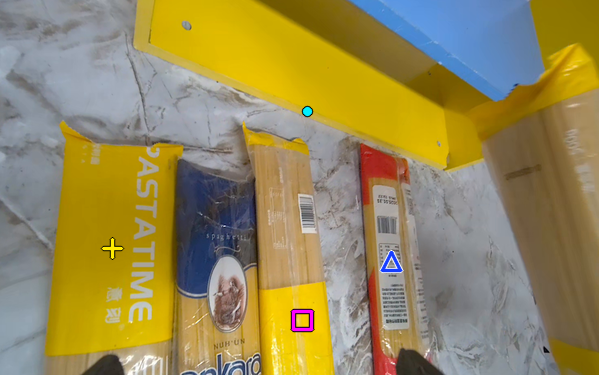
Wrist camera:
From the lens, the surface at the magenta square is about 250 millimeters away.
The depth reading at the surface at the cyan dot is 350 millimeters.
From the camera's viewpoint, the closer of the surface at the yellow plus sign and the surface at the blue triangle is the surface at the yellow plus sign.
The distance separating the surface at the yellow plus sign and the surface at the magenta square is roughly 170 millimeters.
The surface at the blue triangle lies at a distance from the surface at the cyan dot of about 198 millimeters.
